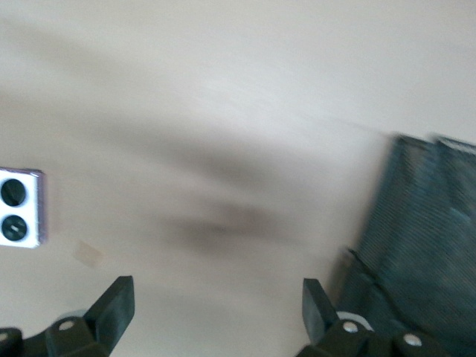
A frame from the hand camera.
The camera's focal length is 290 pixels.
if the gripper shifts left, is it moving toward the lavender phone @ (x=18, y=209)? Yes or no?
yes
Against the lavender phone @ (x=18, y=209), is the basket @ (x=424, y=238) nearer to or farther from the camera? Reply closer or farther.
closer
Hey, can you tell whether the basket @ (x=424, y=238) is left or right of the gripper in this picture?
right
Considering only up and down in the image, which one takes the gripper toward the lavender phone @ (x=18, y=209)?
up
